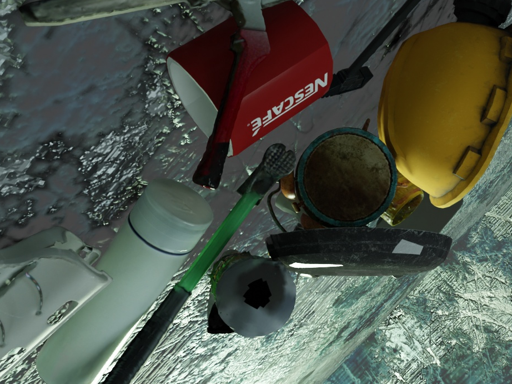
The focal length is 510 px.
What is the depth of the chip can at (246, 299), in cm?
54.5
